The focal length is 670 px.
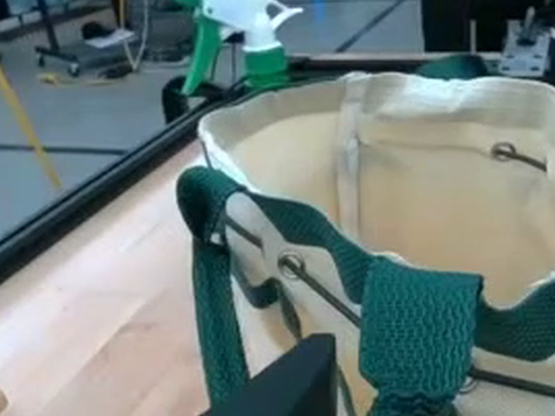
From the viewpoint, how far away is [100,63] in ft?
15.266

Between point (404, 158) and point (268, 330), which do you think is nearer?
point (268, 330)

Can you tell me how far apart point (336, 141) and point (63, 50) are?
4.790 m

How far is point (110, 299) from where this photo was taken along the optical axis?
0.434 m

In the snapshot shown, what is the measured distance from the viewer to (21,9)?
16.441ft

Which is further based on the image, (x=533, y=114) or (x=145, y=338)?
(x=145, y=338)

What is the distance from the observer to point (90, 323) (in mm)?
412

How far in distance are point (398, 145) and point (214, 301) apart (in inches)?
4.90

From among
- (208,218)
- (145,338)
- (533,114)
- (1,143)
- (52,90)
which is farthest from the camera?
(52,90)

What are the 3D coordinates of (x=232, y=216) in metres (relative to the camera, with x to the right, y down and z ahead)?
(-0.013, 0.003, 0.208)

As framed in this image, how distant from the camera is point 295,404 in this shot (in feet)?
0.255

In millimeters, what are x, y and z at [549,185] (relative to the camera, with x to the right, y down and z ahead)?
(104, -9, 245)

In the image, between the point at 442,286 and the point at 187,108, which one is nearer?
the point at 442,286

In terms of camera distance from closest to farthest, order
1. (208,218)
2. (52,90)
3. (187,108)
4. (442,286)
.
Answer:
1. (442,286)
2. (208,218)
3. (187,108)
4. (52,90)

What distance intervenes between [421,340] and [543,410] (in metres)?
0.047

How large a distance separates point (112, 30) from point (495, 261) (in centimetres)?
488.9

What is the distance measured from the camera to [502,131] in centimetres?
26.1

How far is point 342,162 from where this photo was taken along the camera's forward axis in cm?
30.3

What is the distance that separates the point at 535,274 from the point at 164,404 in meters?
0.188

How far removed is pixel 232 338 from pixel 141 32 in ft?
15.854

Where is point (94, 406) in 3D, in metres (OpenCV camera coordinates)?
(-0.088, 0.098, 0.343)

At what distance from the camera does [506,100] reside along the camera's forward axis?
0.253 metres

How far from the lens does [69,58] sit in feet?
15.302
